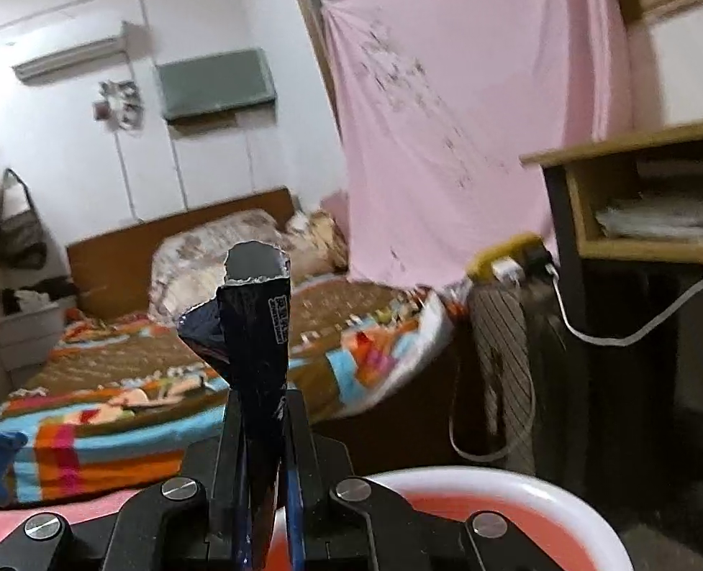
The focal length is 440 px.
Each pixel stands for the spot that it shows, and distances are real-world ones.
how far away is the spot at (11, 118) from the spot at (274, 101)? 1.76 metres.
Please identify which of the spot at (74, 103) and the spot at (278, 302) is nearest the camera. The spot at (278, 302).
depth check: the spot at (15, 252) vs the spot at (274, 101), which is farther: The spot at (274, 101).
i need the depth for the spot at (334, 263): 2.26 metres.
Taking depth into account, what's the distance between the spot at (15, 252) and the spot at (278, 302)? 2.78 metres.
